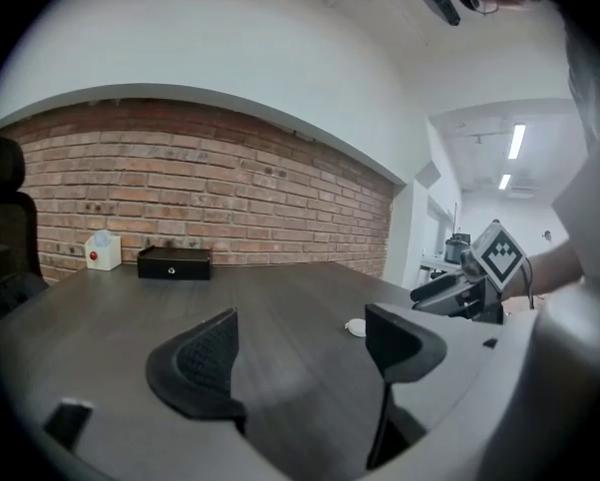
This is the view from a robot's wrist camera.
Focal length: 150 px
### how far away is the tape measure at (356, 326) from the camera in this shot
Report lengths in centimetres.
29.1 centimetres

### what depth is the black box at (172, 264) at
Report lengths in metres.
0.395 metres

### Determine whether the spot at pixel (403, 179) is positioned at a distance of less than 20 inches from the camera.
no

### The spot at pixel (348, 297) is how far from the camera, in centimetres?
45.4 centimetres

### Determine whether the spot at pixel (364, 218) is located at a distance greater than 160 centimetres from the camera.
no

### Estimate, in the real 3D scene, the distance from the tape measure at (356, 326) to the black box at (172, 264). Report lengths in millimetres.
544 millimetres

